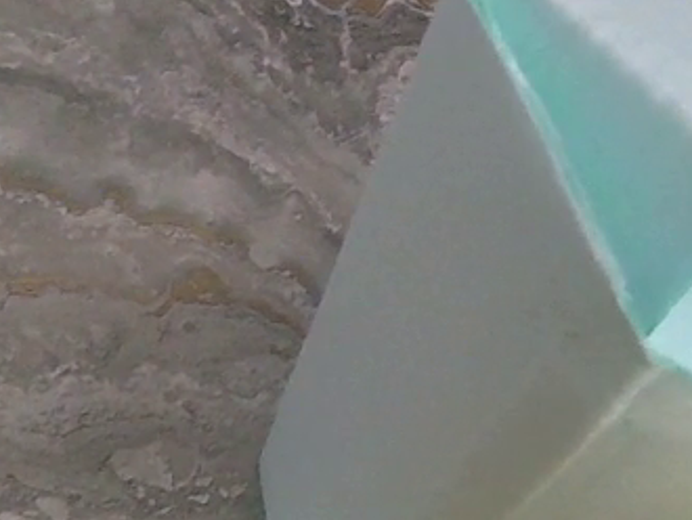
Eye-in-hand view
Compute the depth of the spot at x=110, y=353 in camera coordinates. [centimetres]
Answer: Approximately 14.5 cm.
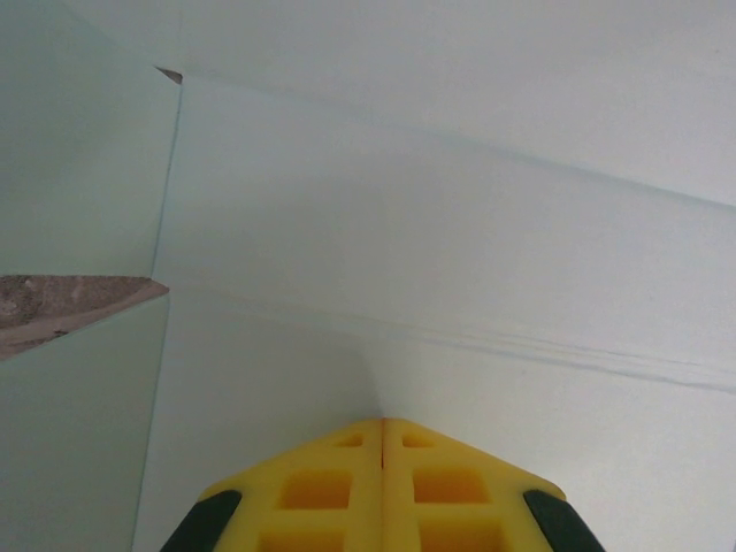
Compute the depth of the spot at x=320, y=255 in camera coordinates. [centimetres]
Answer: Approximately 9.0 cm.
